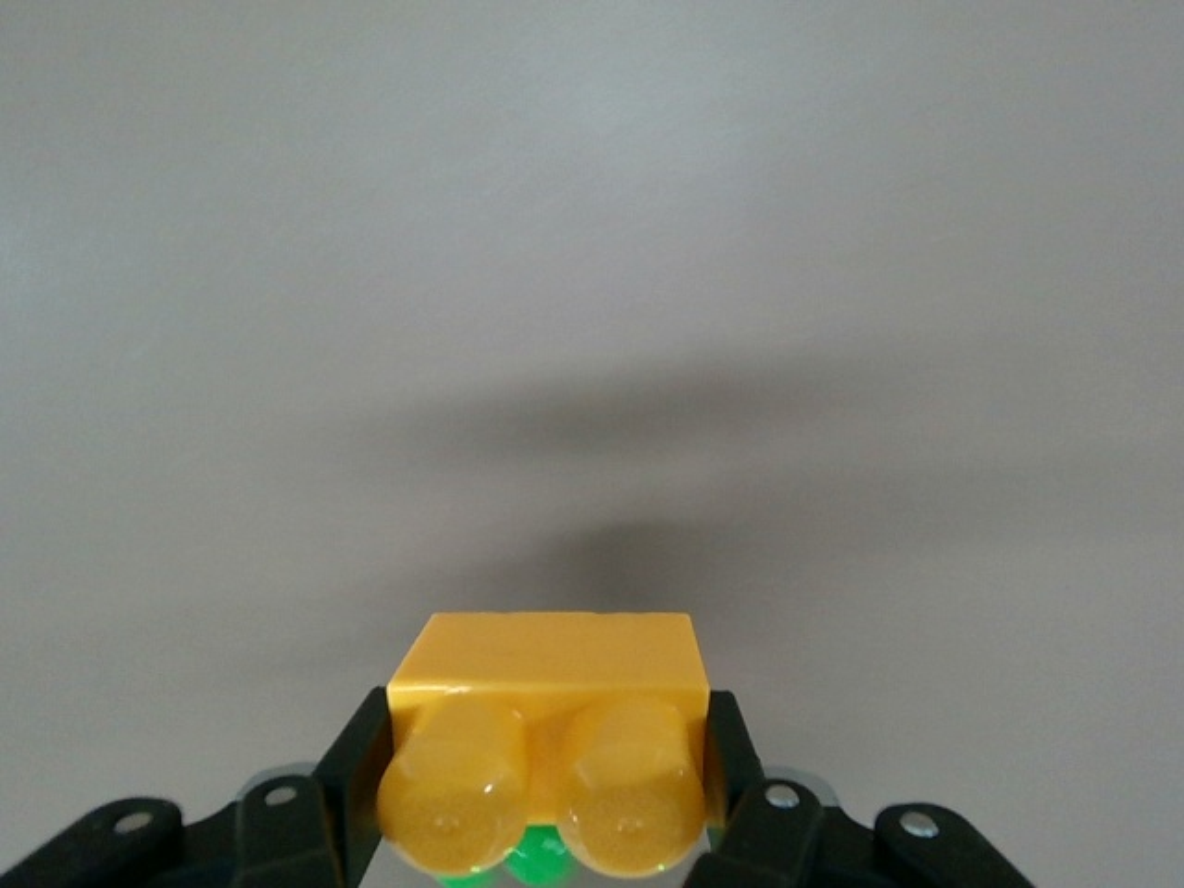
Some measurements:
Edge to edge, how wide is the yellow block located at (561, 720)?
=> A grasp on the yellow block located at (561, 720) requires a jaw opening of about 2.2 in.
